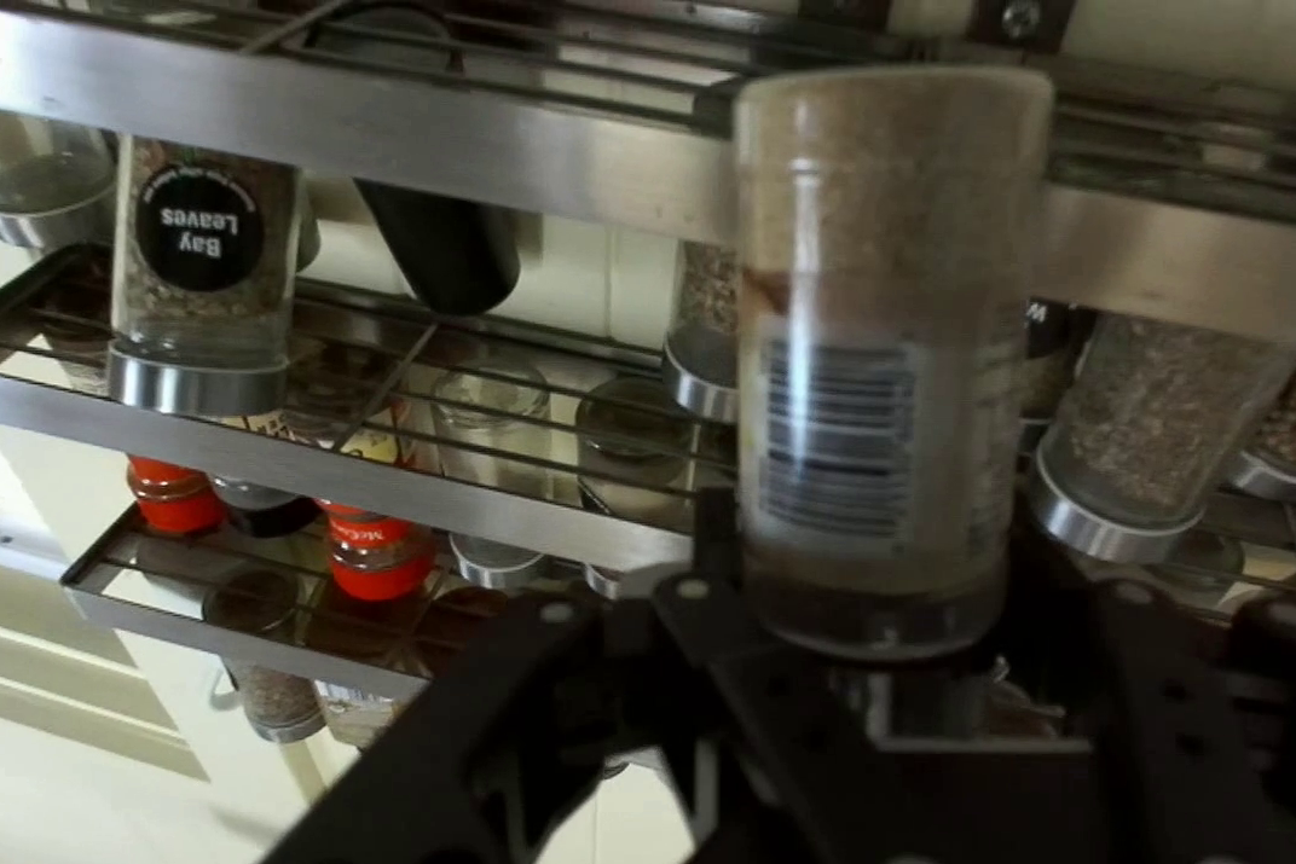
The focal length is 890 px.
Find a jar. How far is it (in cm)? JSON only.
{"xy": [887, 361], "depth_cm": 11.5}
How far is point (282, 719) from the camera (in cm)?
43.4
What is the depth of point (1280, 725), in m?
0.116
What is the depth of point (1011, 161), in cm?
10.8
